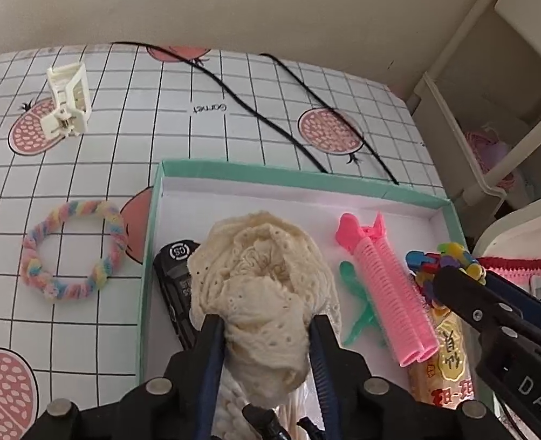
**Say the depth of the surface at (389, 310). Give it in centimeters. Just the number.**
17.9

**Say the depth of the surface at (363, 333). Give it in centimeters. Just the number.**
20.1

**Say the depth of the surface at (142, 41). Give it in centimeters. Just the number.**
36.5

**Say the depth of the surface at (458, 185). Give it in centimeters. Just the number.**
36.9

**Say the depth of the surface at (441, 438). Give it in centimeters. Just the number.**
6.0

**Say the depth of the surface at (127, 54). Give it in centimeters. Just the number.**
28.4

